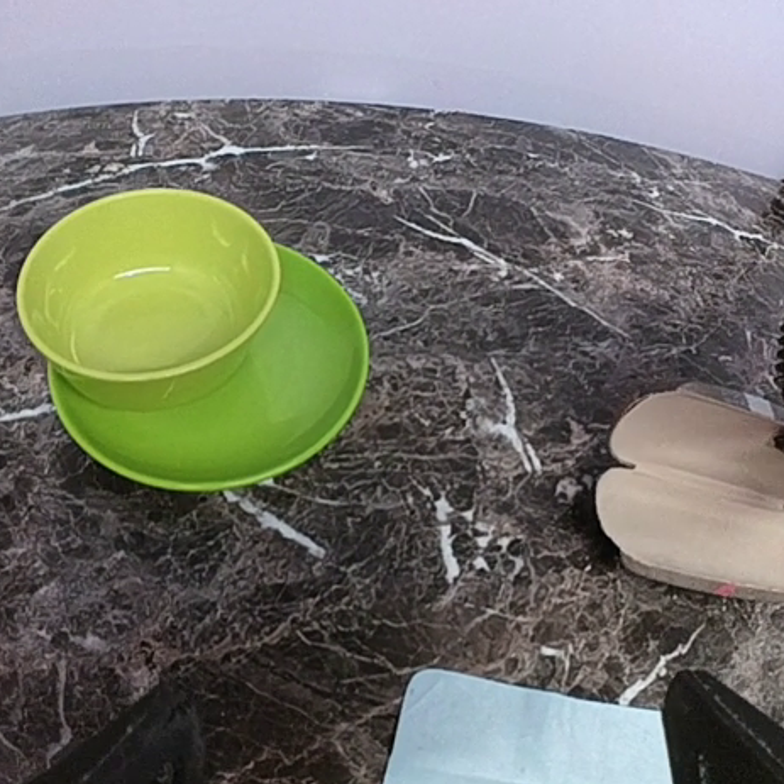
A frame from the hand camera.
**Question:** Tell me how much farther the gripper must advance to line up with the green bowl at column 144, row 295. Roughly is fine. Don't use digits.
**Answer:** one hundred ninety-two millimetres

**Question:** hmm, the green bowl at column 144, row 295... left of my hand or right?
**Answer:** left

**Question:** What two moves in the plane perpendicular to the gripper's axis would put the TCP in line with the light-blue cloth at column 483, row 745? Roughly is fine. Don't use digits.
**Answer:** twenty-one millimetres to the right; one hundred twelve millimetres down

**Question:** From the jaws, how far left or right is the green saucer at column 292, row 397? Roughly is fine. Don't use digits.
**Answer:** sixty-two millimetres to the left

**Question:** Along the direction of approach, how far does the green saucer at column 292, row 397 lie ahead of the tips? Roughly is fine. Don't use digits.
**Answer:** one hundred seventy-six millimetres

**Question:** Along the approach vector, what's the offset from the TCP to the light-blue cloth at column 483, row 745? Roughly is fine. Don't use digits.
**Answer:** sixty-six millimetres

